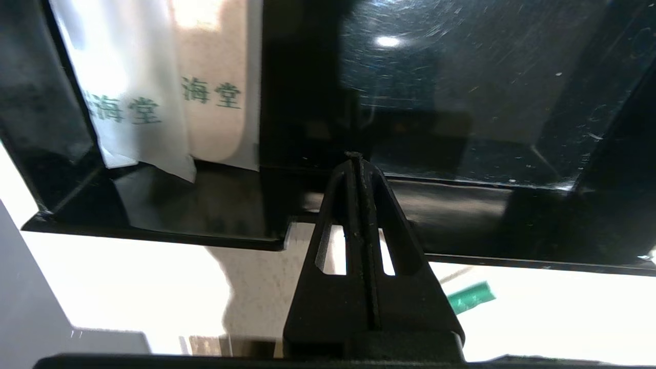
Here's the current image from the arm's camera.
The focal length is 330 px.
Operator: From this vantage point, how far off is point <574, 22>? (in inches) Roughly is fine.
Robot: 4 inches
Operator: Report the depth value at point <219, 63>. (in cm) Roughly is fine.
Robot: 12 centimetres
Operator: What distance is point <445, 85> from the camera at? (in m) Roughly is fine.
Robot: 0.13 metres
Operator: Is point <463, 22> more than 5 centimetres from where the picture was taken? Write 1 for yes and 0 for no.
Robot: 1
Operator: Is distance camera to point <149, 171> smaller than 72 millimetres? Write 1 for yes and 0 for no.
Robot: 0
